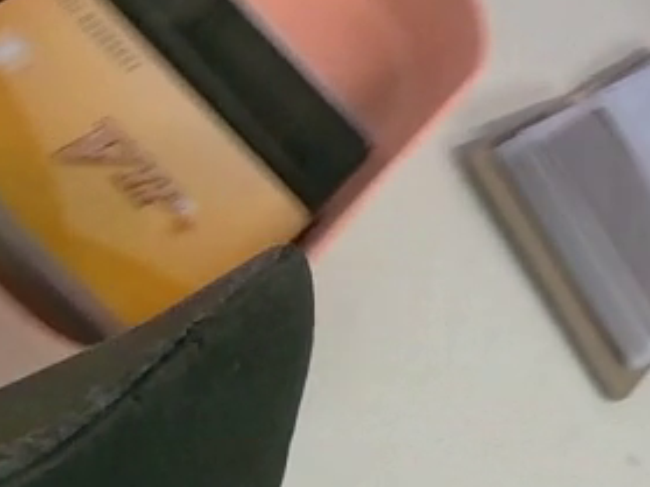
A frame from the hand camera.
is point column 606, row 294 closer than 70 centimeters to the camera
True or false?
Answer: True.
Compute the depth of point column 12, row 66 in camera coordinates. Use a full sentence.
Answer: The estimated depth of point column 12, row 66 from the camera is 24 centimeters.
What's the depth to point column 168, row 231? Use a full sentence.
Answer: The camera's distance to point column 168, row 231 comes out to 25 centimeters.
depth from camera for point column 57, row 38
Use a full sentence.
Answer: Measured from the camera, point column 57, row 38 is 25 centimeters away.
